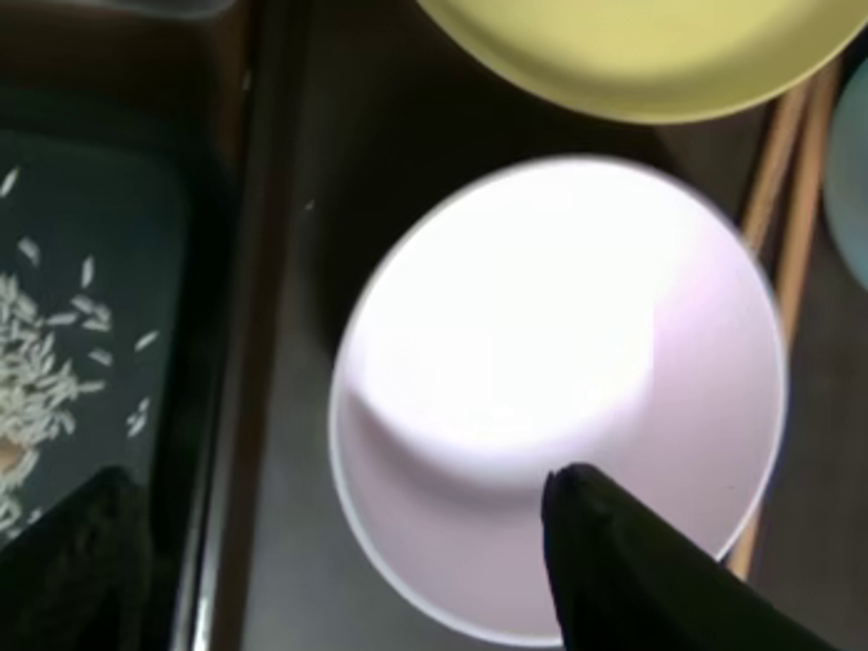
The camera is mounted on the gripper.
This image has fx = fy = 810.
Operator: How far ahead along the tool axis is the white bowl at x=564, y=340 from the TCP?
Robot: About 13.0 centimeters.
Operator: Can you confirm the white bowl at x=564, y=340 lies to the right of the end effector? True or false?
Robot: True.
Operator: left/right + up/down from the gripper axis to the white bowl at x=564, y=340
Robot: 6.7 centimeters right and 6.6 centimeters down.
